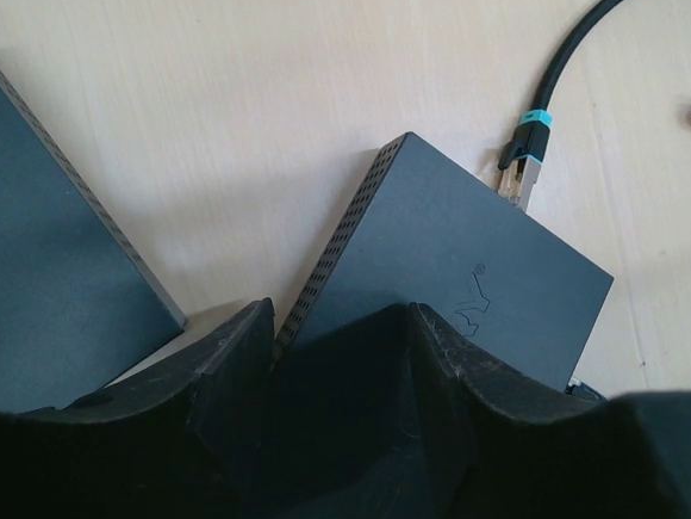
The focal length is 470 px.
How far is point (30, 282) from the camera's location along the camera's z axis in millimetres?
123

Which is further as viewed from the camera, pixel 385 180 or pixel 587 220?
pixel 587 220

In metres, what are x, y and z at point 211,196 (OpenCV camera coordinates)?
(-0.045, -0.021, 0.158)

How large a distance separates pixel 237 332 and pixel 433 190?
0.073 metres

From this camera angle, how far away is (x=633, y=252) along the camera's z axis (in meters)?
0.210

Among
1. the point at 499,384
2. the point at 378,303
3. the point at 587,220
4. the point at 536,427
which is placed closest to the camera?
the point at 536,427

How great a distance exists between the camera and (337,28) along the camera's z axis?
0.172m

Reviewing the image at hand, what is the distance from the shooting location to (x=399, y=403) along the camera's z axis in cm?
14.1

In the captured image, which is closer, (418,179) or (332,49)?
(418,179)

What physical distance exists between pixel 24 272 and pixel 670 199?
0.259m

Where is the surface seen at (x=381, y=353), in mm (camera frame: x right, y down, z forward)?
(11, 28, 140)

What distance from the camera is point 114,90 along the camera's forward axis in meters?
0.150

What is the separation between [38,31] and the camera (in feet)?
0.474

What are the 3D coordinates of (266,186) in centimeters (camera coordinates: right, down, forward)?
(-2.7, -2.5, 16.3)

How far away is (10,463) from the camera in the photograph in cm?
4.3

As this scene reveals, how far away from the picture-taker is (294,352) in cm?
13.4

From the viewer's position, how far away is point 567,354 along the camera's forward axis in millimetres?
156

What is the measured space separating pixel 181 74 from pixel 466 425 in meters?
0.142

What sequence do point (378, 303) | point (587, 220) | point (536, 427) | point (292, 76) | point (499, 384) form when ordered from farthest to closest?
point (587, 220)
point (292, 76)
point (378, 303)
point (499, 384)
point (536, 427)

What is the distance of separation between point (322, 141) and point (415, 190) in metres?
0.045

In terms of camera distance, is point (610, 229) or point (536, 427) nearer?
point (536, 427)

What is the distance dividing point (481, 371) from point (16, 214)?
121 millimetres

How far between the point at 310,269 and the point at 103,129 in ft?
0.264
